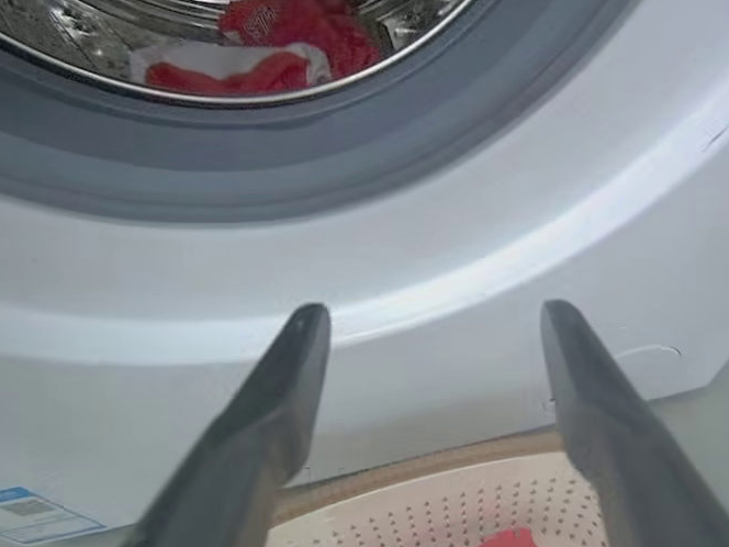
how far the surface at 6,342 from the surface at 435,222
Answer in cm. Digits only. 21.4
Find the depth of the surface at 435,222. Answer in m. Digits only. 0.282
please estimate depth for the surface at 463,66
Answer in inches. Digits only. 9.5
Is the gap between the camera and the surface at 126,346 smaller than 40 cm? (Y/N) Y
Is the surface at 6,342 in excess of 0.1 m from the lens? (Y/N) Y
